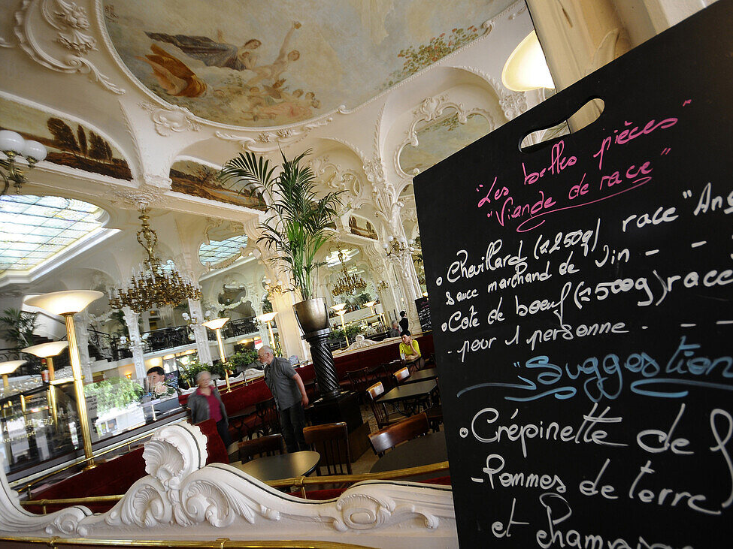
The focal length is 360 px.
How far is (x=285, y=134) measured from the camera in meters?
8.49

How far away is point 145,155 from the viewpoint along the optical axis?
6.72 m

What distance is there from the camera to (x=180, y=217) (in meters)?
12.7

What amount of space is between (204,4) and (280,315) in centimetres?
654

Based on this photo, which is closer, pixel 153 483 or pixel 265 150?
pixel 153 483

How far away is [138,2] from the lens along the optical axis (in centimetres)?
503

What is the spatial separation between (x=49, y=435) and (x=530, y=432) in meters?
3.71

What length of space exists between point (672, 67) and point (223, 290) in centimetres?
2368

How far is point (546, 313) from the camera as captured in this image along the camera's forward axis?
61 cm

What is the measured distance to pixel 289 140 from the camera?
345 inches

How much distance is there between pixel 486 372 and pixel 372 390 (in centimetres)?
300

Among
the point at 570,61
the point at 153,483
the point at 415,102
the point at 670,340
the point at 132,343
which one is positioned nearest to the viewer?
the point at 670,340

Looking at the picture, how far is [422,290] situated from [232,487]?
14.3 metres

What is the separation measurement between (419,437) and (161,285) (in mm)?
7304

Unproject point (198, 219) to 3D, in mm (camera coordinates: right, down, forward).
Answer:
(-5874, -1915, 12912)

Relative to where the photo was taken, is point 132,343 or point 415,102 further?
point 132,343

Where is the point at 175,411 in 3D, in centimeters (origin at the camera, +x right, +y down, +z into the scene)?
(-238, 171, 461)

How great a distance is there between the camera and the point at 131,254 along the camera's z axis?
557 inches

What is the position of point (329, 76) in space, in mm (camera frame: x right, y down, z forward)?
(-732, -3963, 7336)

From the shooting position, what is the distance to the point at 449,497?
0.81m

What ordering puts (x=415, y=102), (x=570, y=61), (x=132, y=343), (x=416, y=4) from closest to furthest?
(x=570, y=61) < (x=416, y=4) < (x=415, y=102) < (x=132, y=343)

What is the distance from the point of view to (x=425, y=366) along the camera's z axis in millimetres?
6668

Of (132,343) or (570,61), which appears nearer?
(570,61)
